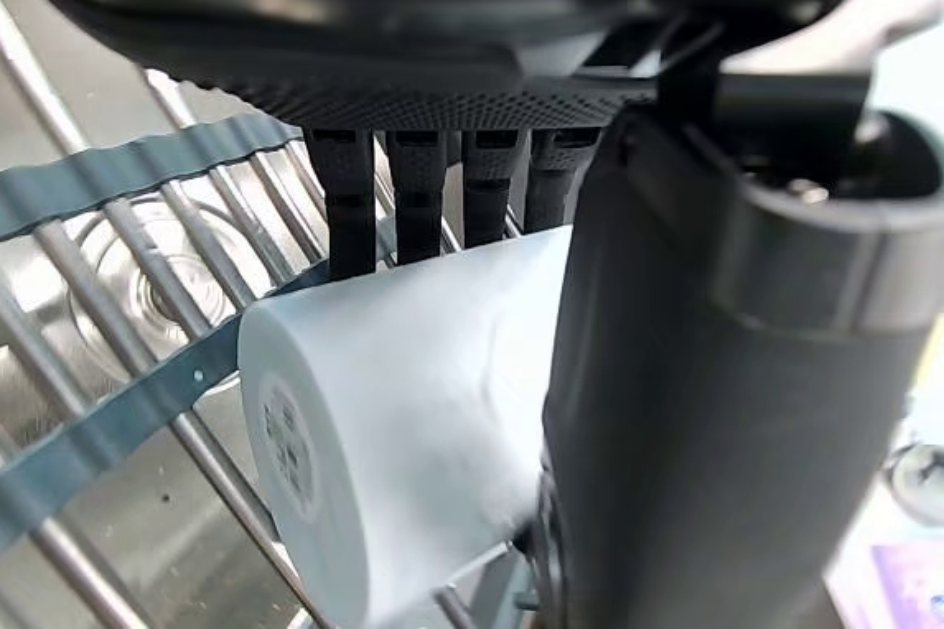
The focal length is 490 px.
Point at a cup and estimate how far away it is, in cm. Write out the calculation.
Pixel: (417, 415)
Edges: (393, 270), (466, 564)
Span in pixels = sqrt((466 - 393)^2 + (564 - 270)^2) = 303 px
Actual span: about 5.0 cm
Depth = focal length * actual span / span in pixels = 490 * 5.0 / 303 = 8.1 cm
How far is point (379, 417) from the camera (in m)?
0.074
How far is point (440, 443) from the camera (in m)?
0.074
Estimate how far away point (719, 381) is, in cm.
4.5
